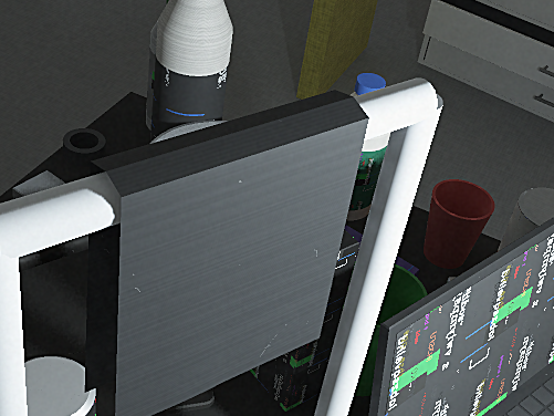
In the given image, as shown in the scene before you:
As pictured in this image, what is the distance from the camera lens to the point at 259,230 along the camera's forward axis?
437mm

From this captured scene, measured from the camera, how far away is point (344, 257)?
704 mm

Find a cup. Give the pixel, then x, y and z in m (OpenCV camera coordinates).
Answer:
(451, 229), at (0.178, 0.022, 0.937)

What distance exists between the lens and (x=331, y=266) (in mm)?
495

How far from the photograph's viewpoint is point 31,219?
0.35m

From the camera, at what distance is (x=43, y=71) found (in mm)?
2609

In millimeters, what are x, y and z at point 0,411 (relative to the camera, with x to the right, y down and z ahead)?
(-124, 91, 407)

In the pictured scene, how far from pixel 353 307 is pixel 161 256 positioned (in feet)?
0.64

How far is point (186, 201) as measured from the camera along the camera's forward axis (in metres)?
0.39

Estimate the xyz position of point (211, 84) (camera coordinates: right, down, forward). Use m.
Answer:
(-0.066, -0.126, 0.935)

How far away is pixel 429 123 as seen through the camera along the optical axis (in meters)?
0.48

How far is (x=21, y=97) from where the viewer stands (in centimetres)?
249.5
